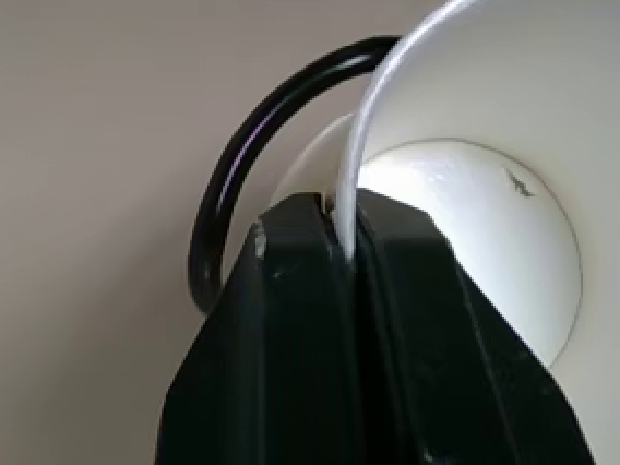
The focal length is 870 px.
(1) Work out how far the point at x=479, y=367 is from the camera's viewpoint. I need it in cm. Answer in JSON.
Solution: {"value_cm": 6.8}
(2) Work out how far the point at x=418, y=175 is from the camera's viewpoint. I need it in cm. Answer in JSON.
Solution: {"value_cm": 15.3}
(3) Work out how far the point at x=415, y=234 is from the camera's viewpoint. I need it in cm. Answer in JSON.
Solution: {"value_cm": 7.9}
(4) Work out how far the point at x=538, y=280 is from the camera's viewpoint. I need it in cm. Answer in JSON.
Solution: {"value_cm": 15.8}
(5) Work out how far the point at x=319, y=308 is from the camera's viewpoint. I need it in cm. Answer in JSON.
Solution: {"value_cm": 7.0}
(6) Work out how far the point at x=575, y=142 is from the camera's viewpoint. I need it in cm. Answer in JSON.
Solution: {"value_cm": 14.5}
